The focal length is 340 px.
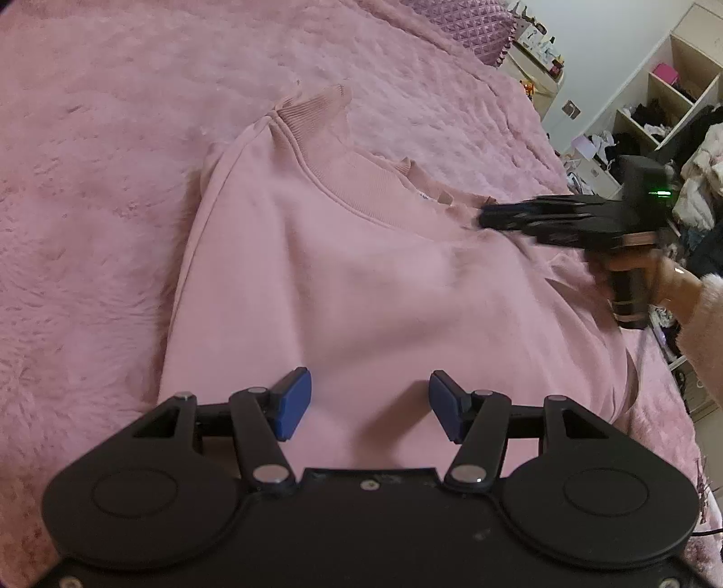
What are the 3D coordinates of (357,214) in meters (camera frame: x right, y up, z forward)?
(-0.008, 0.060, 0.248)

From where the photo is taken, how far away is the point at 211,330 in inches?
5.05

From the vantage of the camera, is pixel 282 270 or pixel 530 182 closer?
pixel 282 270

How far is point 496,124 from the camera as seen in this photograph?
3.060 ft

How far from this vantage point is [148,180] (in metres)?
0.19

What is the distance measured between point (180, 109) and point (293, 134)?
5.90 inches

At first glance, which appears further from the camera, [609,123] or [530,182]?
[609,123]

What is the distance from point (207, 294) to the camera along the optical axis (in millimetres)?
133

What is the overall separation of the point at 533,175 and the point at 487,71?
65.3 cm

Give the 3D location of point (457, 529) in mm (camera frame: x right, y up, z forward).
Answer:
(15, -40, 46)

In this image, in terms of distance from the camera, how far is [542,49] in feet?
4.15

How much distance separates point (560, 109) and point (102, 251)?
2.57 metres

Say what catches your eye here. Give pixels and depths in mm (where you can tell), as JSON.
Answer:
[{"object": "ribbed cuff", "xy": [316, 108], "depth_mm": 219}, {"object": "pale pink cotton sweatshirt", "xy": [361, 271]}, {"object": "fluffy pink bed cover", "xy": [112, 181], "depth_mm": 171}, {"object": "ribbed round neckband", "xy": [356, 186], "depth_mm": 269}]

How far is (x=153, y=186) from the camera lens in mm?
188

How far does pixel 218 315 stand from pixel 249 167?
10.0 cm

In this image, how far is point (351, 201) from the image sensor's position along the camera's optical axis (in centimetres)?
25.4

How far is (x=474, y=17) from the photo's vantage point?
1072 mm

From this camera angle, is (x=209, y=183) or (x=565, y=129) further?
(x=565, y=129)
